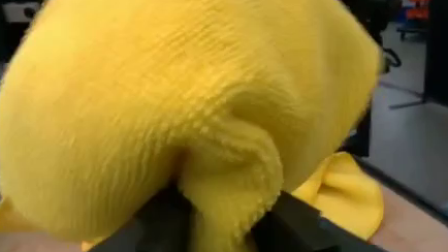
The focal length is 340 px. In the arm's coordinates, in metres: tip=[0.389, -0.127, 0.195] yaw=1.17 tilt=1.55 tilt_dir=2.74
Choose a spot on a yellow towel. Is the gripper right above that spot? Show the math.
Yellow towel: at (190, 77)
Spot straight below the gripper: (218, 194)
Gap right in the picture ≈ 0.001 m
Gap up in the picture ≈ -0.019 m (as if seen from straight overhead; perspective puts the point's pixel above the landing spot)
Picture right, in the arm's axes = (cos(yaw), sin(yaw)) = (cos(1.17), sin(1.17)) = (0.390, 0.921)
Picture up, in the arm's axes = (-sin(yaw), cos(yaw)) = (-0.921, 0.390)
Move = gap right * picture right + gap up * picture up = 0.001 * (0.390, 0.921) + (-0.019) * (-0.921, 0.390) = (0.018, -0.006) m
New position = tip + move = (0.389, -0.127) + (0.018, -0.006) = (0.407, -0.133) m
Distance to move = sqrt(0.018^2 + (-0.006)^2) = 0.019 m
Lined up (within 0.02 m)? 0.019 < 0.02, so yes
